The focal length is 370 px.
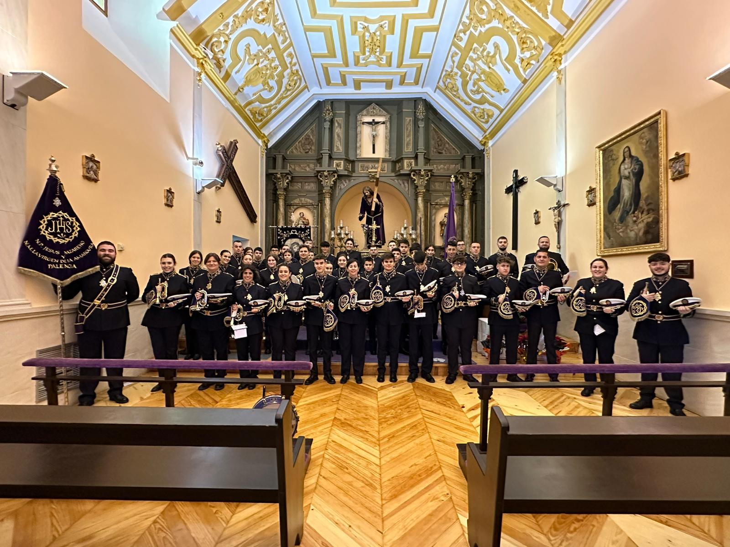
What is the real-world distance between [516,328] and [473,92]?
7.68m

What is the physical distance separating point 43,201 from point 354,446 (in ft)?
13.0

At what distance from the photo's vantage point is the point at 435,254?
11906mm

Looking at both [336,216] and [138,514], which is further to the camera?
[336,216]

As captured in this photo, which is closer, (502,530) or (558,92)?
(502,530)

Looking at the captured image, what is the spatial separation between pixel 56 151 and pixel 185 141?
3037 millimetres

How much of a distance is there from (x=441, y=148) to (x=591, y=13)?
6.40 meters

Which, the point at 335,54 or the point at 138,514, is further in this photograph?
the point at 335,54

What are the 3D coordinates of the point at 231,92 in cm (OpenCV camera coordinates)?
(-315, -427, 873)

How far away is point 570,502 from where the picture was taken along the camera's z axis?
1597 millimetres

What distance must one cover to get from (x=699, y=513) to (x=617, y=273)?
15.1 ft

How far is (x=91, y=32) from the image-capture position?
4.68 meters

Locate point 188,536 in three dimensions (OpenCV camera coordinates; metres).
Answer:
(-1.02, 1.53, 2.15)

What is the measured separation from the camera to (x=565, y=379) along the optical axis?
5.27 metres

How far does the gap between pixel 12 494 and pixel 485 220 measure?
11721 mm

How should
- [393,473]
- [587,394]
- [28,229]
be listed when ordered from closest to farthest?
[393,473] < [28,229] < [587,394]

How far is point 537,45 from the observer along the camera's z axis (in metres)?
7.26

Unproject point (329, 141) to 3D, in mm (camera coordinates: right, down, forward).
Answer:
(-1169, -4325, 12078)

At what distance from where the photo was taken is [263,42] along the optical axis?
27.8ft

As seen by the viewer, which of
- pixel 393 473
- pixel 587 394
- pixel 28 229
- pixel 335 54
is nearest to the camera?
pixel 393 473

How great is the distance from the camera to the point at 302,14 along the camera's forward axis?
877cm

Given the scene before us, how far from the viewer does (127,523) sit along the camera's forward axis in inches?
89.2

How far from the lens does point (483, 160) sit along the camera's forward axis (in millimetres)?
11891
